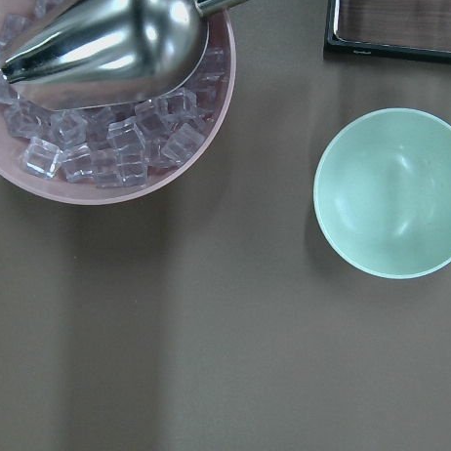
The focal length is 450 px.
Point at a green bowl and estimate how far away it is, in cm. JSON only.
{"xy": [398, 184], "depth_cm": 40.6}
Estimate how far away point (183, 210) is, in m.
0.408
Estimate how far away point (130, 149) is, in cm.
35.2
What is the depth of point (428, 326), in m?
0.414
